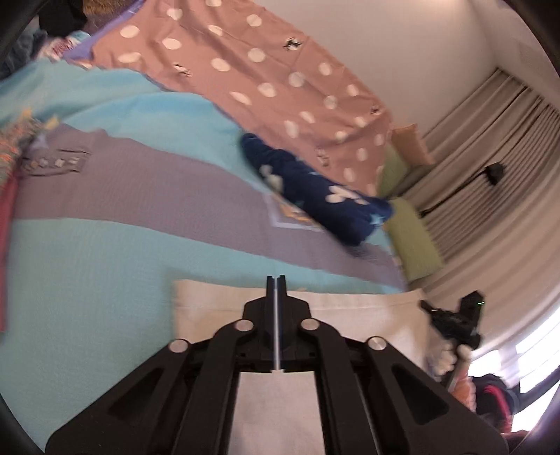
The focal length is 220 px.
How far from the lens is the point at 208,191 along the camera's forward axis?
10.05 inches

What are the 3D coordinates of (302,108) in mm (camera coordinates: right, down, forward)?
(100, -485, 776)

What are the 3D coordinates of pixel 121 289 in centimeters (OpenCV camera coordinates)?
(-11.5, 4.5, 12.4)

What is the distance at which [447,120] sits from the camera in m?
1.147

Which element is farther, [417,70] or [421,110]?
[421,110]

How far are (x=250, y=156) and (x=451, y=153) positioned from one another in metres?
1.522

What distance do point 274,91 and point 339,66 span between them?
446 mm

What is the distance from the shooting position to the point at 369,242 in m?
0.604

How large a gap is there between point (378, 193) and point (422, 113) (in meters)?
0.741

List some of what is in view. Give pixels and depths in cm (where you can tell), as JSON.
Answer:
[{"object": "white cloth", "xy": [350, 311], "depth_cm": 25.4}, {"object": "turquoise blanket", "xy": [87, 280]}]

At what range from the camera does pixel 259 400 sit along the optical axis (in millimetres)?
131

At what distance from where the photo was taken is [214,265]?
0.192 m

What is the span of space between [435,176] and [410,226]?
0.497 meters

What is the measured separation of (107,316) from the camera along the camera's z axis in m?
0.106

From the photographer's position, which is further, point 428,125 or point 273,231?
point 428,125

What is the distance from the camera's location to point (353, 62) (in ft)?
2.786

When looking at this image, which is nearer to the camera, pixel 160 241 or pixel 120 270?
pixel 120 270

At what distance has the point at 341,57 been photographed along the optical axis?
825 millimetres
